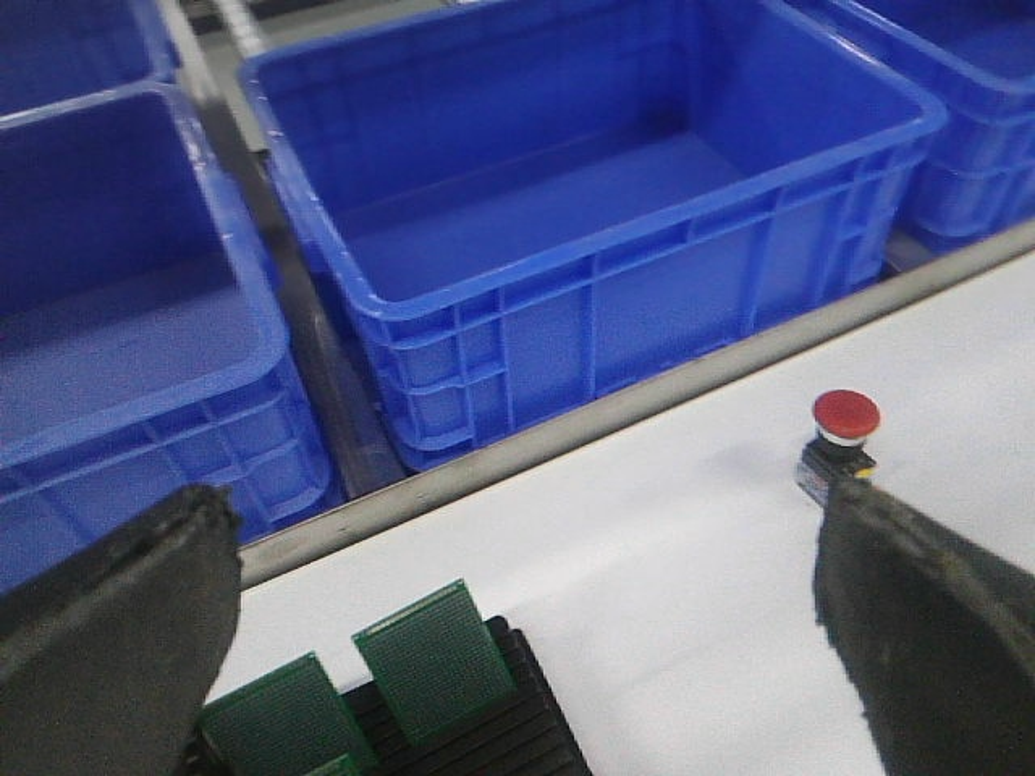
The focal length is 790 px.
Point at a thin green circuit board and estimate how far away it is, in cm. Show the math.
Position in the image: (432, 658)
Edges: (381, 691), (489, 636)
Size in the image = sqrt((489 - 381)**2 + (691 - 636)**2) = 121 px
Actual size ~ 5.8 cm
Depth = focal length * actual size / size in the image = 790 * 5.8 / 121 = 37.9 cm
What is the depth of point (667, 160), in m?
0.78
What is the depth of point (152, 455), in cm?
42.2
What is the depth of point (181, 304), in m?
0.67
